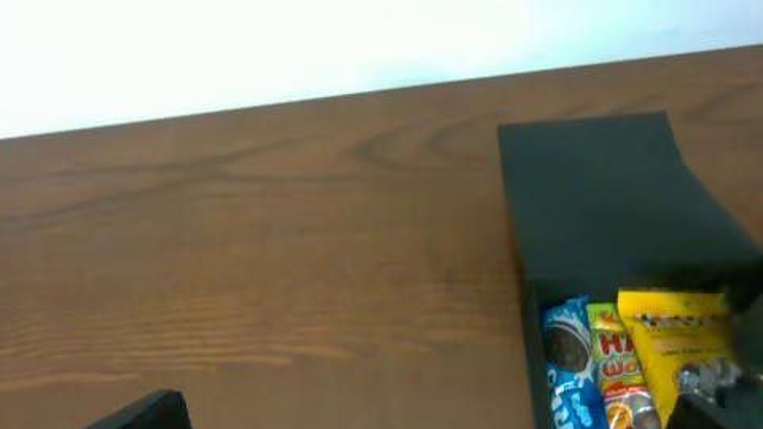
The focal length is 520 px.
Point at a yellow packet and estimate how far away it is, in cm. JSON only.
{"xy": [676, 321], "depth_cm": 44.4}
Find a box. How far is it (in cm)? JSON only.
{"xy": [622, 222], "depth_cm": 49.0}
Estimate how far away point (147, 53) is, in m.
0.650
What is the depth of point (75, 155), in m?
0.678
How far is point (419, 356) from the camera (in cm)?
49.9
